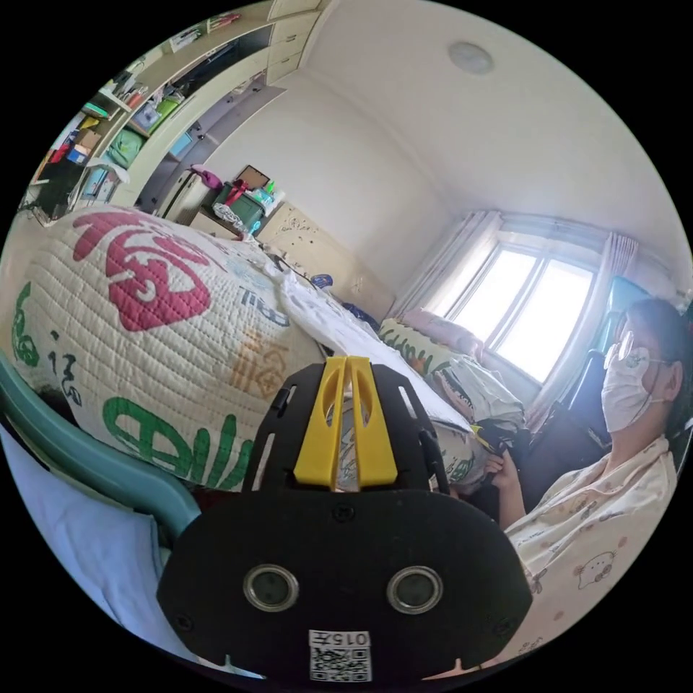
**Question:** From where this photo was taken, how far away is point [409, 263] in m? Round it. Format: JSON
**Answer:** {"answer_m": 3.3}

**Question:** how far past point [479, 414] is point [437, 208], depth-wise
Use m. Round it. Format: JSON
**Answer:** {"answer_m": 2.2}

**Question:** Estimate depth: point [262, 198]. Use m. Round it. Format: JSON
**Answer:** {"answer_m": 1.9}

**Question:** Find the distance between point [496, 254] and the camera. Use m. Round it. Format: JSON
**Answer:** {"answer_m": 2.6}

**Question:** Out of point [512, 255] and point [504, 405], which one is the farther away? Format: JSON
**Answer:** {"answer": "point [512, 255]"}

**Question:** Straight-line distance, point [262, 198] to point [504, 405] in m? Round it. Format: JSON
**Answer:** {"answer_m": 3.0}

